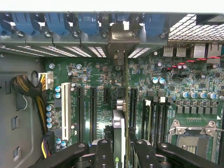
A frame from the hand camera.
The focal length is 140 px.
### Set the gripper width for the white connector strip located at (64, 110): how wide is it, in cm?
1.3 centimetres.

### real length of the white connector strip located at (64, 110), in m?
0.086 metres.

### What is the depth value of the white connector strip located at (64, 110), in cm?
20.5 centimetres.

